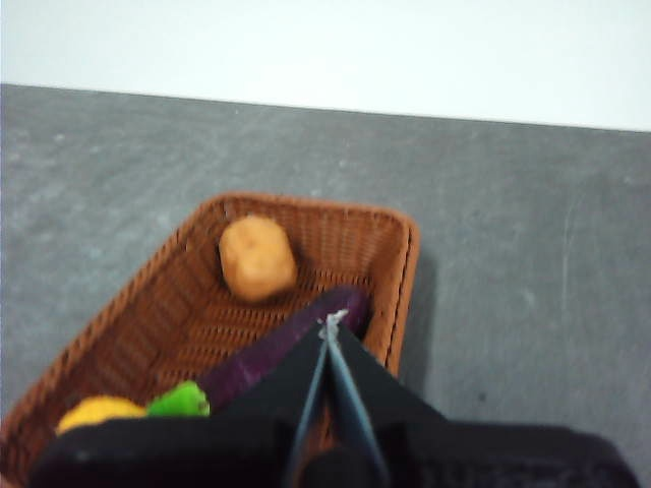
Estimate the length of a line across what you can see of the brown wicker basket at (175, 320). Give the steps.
Actual span ≈ 25.0 cm
Edges: (56, 359), (417, 251)
Span in pixels = √((417 − 56)² + (359 − 251)²) = 377 px
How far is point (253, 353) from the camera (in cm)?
28.4
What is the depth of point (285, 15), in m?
0.693
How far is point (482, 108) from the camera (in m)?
0.712
